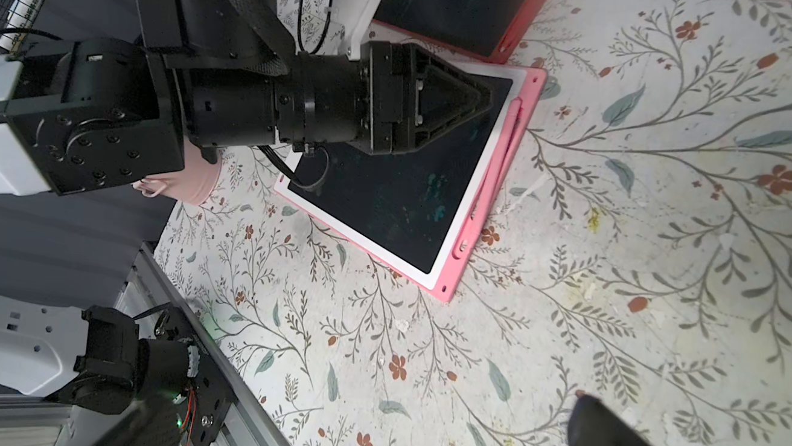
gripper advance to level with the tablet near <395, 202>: 10.5 in
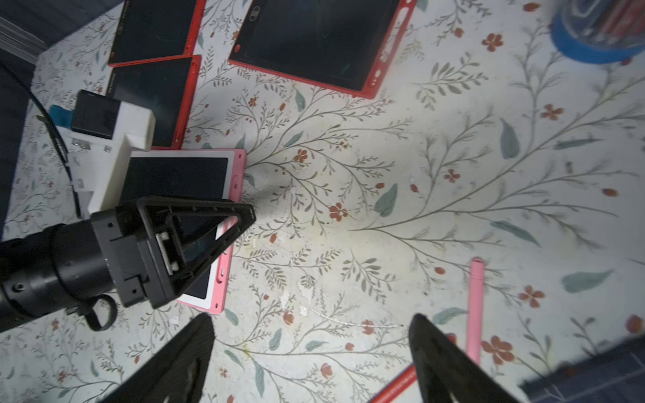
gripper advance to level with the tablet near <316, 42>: 10.3 in
